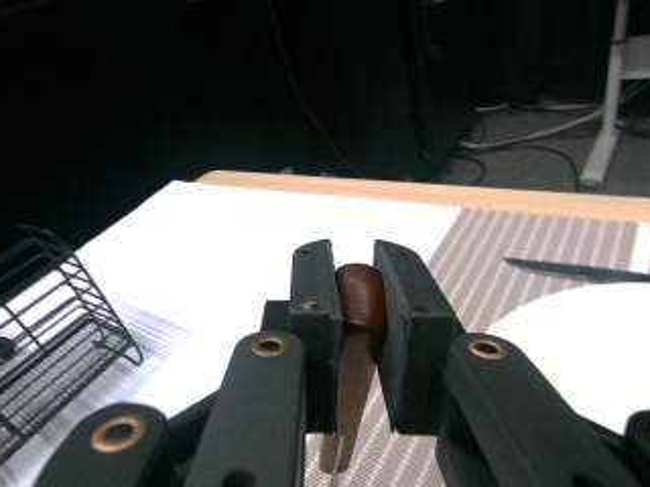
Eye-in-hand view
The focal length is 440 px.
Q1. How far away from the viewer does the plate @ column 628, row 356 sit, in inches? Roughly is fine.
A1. ~11 in

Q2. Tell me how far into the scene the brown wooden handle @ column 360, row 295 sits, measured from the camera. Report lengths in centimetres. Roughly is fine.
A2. ~9 cm

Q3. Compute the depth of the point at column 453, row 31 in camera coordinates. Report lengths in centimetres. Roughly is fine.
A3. ~180 cm

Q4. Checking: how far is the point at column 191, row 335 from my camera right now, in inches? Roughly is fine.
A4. ~16 in

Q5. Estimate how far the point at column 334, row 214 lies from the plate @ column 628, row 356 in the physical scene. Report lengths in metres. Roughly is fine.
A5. ~0.33 m

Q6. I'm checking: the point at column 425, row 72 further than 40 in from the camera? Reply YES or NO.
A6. YES

